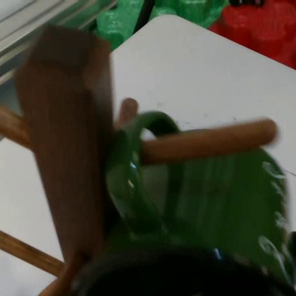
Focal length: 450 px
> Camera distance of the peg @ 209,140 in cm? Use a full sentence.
Seen from the camera, the peg @ 209,140 lies at a depth of 15.2 centimeters.
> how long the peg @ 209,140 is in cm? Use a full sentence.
Taking its longest dimension, the peg @ 209,140 measures about 4.8 centimeters.
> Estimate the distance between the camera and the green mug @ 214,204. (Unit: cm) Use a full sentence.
The green mug @ 214,204 has a depth from the camera of 16.8 centimeters.
